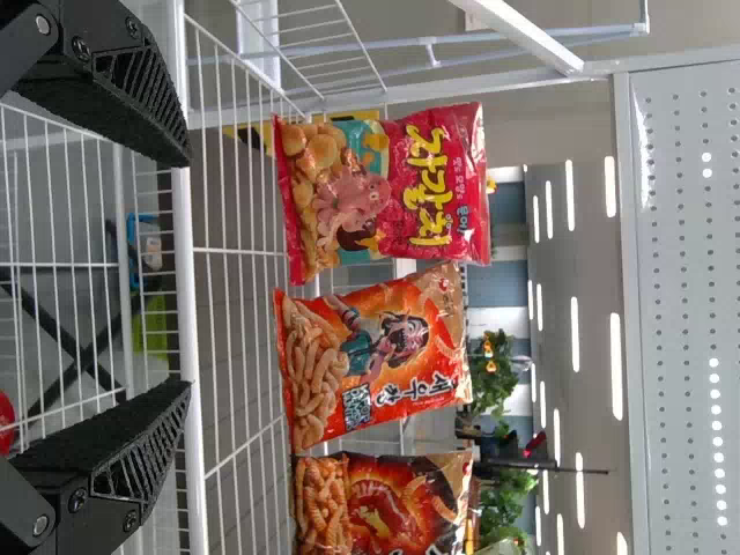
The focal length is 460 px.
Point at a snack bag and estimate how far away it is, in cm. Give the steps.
Position in the image: (374, 190)
Endpoints: (283, 201), (485, 187)
Span in the image = √((485 − 283)² + (201 − 187)²) = 202 px
True span ≈ 21.0 cm
Distance = focal length × true span / span in the image = 460 × 21.0 / 202 = 47.8 cm
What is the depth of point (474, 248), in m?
0.481
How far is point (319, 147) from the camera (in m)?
0.444
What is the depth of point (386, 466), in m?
0.471
